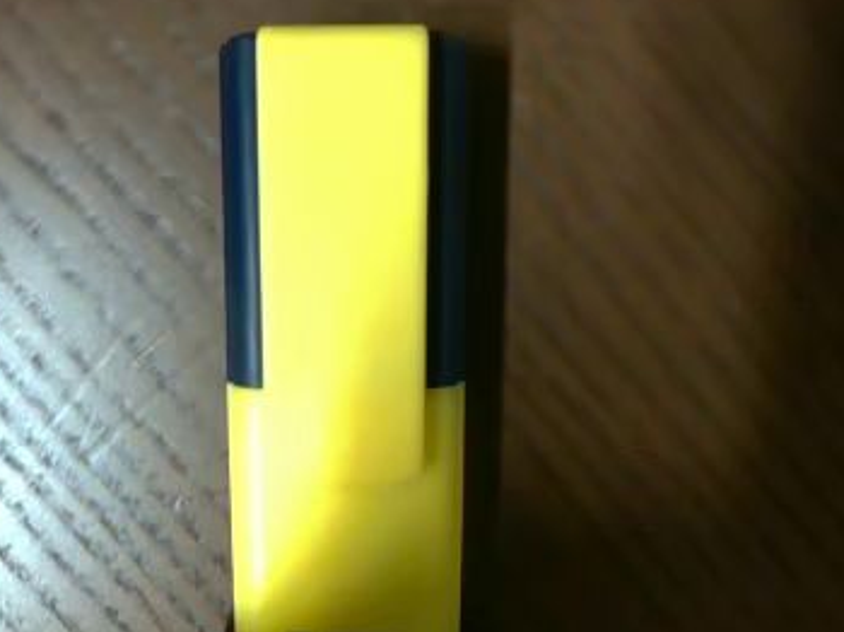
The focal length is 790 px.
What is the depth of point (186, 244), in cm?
8.9
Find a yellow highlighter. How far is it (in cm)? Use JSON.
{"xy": [341, 92], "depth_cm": 7.0}
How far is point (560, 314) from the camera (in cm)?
8.9
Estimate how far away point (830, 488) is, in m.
0.092
